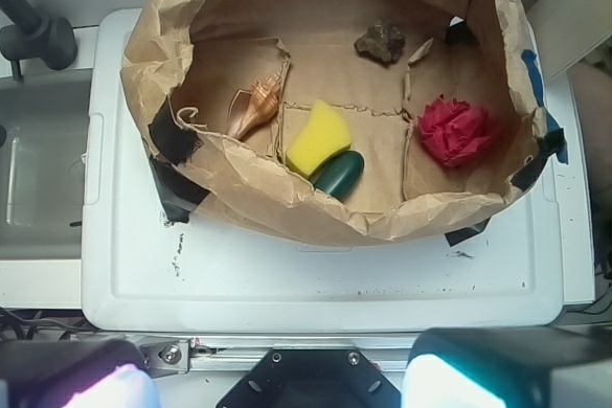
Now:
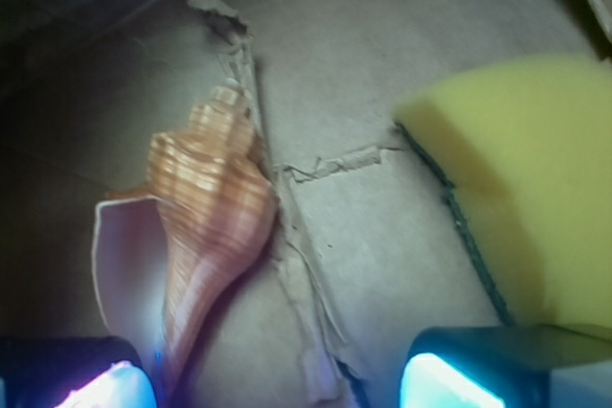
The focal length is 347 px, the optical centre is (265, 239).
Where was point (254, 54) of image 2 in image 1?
[290, 63]
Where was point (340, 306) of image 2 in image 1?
[283, 143]
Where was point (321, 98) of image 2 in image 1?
[304, 86]
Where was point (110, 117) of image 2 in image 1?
[239, 65]
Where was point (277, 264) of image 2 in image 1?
[272, 124]
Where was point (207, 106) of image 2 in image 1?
[271, 78]
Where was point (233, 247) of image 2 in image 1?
[263, 112]
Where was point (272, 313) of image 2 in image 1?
[265, 138]
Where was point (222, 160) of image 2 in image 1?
[269, 91]
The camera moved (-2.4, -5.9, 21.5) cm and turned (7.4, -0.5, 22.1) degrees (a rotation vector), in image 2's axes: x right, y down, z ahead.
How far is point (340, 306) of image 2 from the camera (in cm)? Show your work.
In image 1: (283, 143)
Lens distortion: small
Without the rotation = (283, 143) rotated by (-7.4, 0.5, -22.1) degrees = (257, 188)
Disparity in y = 188 - 306 = -118 px
Pixels from centre = 188 - 239 = -51 px
Depth = (focal length * move down - pixels from centre * move ahead) / disparity = (347 * (-5.9) - (-51) * 21.5) / (-118) = (-2047.3 - (-1096.5)) / (-118) = -950.8 / (-118) = 8.1 cm
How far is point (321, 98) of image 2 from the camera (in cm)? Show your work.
In image 1: (304, 86)
Lens distortion: small
Without the rotation = (304, 86) rotated by (-7.4, 0.5, -22.1) degrees = (256, 132)
Disparity in x = 256 - 321 = -65 px
Pixels from centre = 256 - 265 = -9 px
Depth = (focal length * move right - pixels from centre * move ahead) / disparity = (347 * (-2.4) - (-9) * 21.5) / (-65) = (-832.8 - (-193.5)) / (-65) = -639.3 / (-65) = 9.8 cm
